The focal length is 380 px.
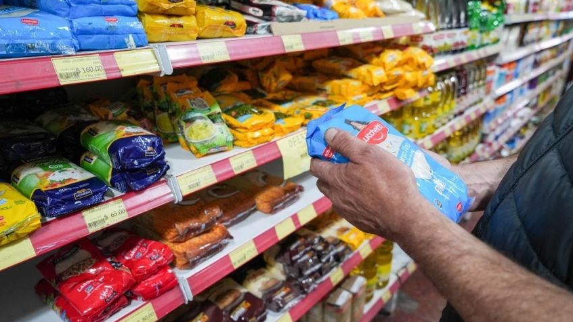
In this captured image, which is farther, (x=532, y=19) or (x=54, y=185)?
(x=532, y=19)

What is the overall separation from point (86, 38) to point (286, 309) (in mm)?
1189

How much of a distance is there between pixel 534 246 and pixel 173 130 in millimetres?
1081

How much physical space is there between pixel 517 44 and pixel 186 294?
4.17 meters

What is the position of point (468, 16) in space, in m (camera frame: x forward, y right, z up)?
(2.77, 1.31, 1.04)

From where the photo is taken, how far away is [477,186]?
1.01 metres

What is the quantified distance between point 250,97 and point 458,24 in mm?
1889

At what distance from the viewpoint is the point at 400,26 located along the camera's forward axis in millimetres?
1735

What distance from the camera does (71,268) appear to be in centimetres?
104

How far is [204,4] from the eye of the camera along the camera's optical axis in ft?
4.24

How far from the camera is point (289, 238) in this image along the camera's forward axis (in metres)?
1.74

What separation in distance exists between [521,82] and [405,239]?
4094 mm

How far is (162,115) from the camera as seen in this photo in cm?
129

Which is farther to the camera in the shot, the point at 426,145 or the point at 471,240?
the point at 426,145

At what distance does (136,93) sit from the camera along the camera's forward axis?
1428 mm

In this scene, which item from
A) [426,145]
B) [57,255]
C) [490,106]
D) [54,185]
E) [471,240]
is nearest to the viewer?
[471,240]

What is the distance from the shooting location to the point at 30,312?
1.09m

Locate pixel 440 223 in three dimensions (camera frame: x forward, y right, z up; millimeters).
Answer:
(642, 259, -105)

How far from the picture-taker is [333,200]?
0.87 meters

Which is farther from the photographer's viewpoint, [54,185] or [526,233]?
[54,185]

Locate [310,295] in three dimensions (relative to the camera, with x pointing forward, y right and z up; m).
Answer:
(1.59, 0.10, -0.57)

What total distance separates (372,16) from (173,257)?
1.38 m

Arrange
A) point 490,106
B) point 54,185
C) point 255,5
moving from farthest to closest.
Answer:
point 490,106, point 255,5, point 54,185
